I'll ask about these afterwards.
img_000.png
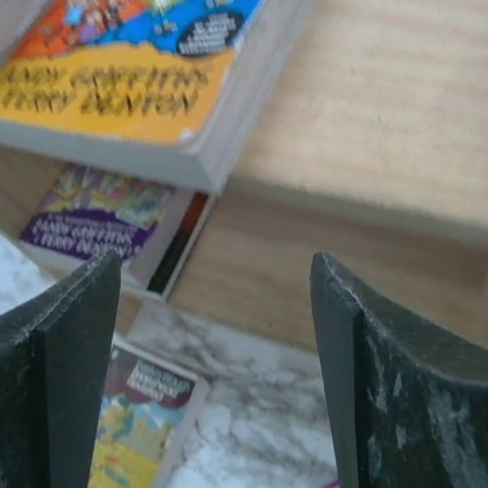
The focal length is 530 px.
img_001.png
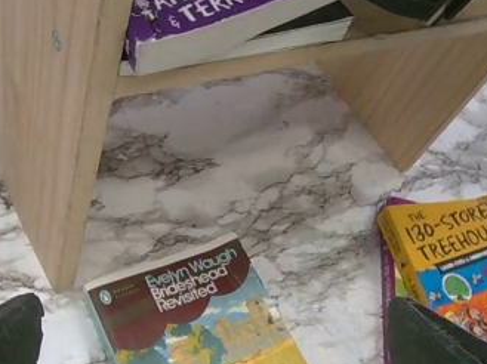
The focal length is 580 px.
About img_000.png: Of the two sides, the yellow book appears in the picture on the left.
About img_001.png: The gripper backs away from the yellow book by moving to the left.
